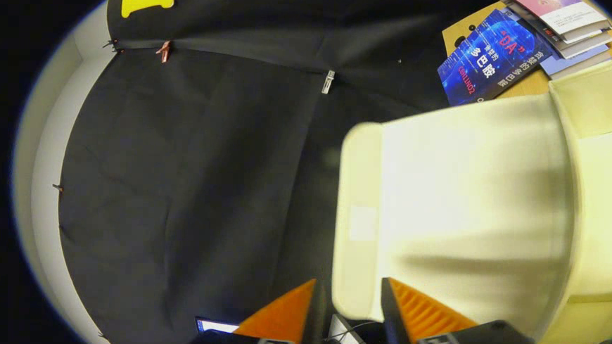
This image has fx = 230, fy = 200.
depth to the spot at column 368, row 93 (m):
0.849
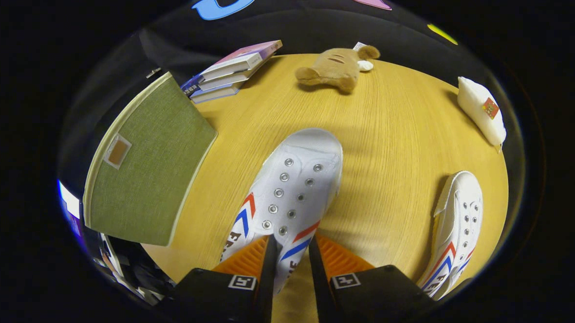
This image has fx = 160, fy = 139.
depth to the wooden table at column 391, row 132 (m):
0.210
